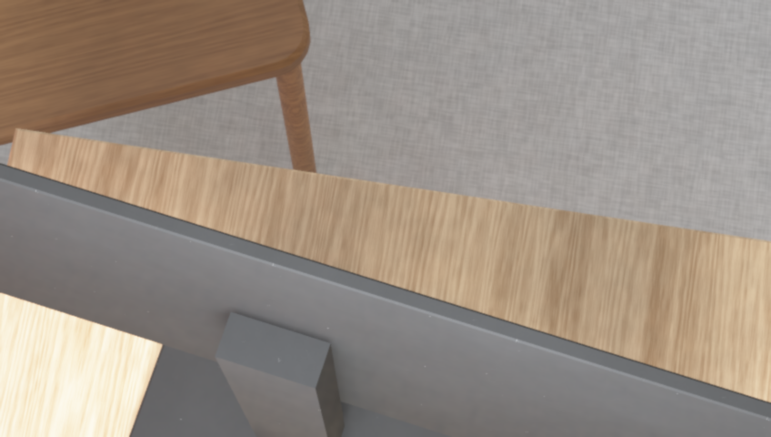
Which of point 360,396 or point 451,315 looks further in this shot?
point 360,396

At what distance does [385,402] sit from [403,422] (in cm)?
13.5

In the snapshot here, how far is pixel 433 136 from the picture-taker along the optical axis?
2.085 meters

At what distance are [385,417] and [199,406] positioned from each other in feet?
0.417

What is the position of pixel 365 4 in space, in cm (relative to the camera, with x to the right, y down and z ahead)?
(-2.7, -27.9, 213.7)

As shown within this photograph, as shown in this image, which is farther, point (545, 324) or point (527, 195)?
point (527, 195)

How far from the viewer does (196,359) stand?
1.126 m

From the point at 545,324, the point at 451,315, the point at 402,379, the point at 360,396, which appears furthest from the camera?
the point at 545,324

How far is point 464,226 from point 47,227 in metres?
0.417

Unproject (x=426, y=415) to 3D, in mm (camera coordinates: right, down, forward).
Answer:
(25, 117, 979)

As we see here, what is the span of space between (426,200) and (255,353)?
1.116 ft

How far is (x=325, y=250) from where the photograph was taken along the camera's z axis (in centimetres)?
115.8

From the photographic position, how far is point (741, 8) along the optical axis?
213.3cm

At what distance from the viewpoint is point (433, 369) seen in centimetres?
84.1

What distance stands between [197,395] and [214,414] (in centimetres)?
1.7

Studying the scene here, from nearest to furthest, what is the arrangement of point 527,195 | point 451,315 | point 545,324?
point 451,315 < point 545,324 < point 527,195

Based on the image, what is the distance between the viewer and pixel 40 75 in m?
1.618

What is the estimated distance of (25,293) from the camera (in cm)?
102.1

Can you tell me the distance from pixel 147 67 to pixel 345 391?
2.331 ft

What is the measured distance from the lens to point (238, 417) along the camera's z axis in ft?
3.658

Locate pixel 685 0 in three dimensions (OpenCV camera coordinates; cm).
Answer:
(39.0, -28.4, 213.6)

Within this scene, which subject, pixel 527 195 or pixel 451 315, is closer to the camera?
pixel 451 315

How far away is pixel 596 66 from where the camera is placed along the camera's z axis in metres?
2.111
